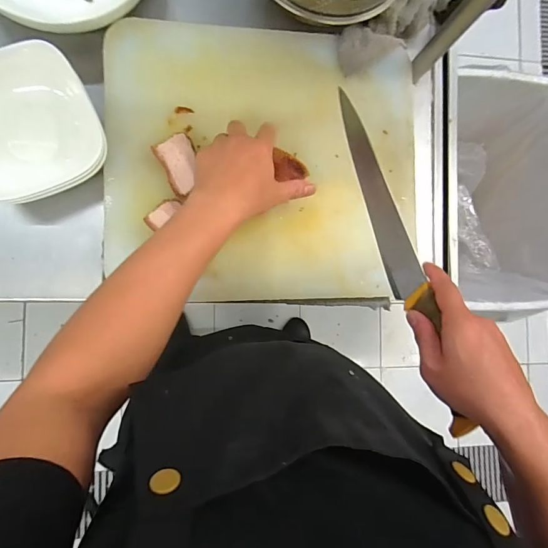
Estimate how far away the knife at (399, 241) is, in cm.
40.1
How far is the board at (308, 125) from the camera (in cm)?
48.8
